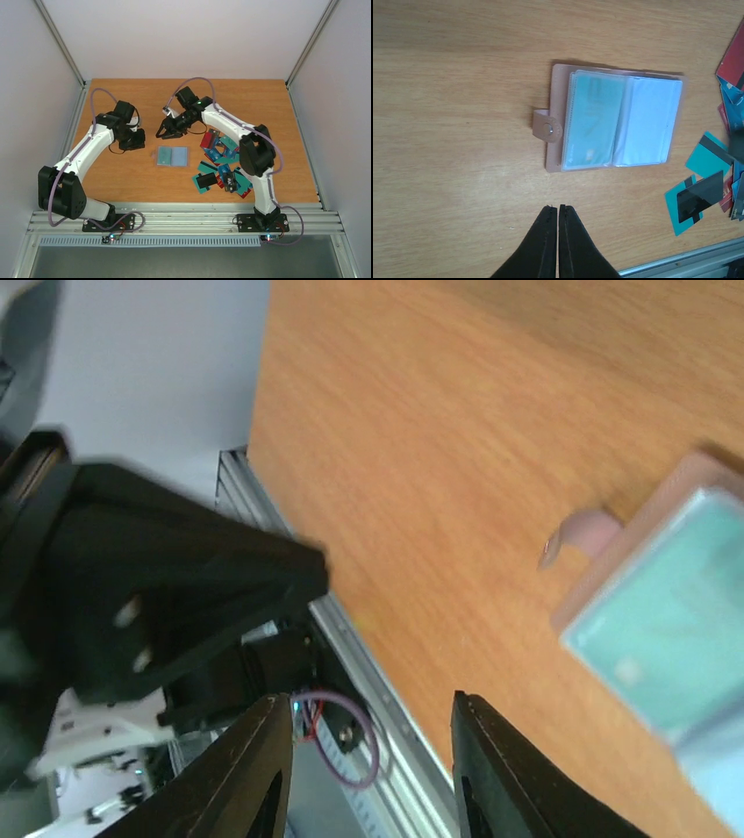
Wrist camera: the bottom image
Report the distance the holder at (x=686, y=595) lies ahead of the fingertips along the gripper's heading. Around 3.1 in to go.
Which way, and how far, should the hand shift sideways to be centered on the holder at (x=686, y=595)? It comes to 4.7 in right.
